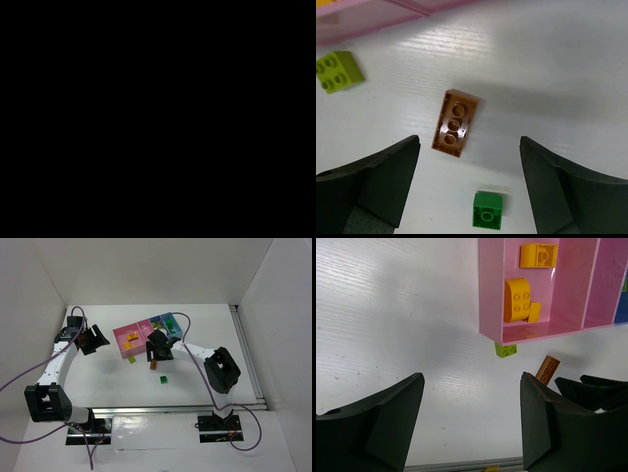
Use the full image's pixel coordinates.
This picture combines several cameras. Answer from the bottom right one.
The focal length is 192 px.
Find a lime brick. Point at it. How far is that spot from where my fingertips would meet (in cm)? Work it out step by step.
Where the fingertips would meet: at (464, 378), depth ≈ 14.9 cm
Lime brick: at (505, 350), depth ≈ 32.2 cm
Ahead = object depth - fingertip depth = 32.2 - 14.9 = 17.3 cm
Right of the fingertips ≈ 6.3 cm
Down from the fingertips ≈ -2.7 cm
Distance = √(ahead² + right² + down²) = √(17.3² + 6.3² + (-2.7)²) = 18.6 cm
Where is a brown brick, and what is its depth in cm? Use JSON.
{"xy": [547, 368], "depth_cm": 39.4}
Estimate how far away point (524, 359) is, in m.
0.369
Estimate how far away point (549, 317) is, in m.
0.355
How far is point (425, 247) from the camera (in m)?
0.242
